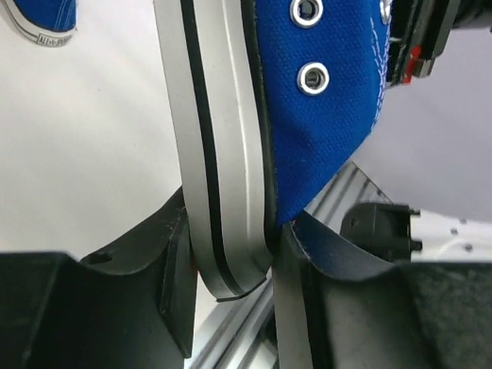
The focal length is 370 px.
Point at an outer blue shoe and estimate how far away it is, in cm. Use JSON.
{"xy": [272, 5], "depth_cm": 8.6}
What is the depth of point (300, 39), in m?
0.089
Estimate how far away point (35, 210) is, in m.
0.327
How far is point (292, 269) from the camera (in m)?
0.078
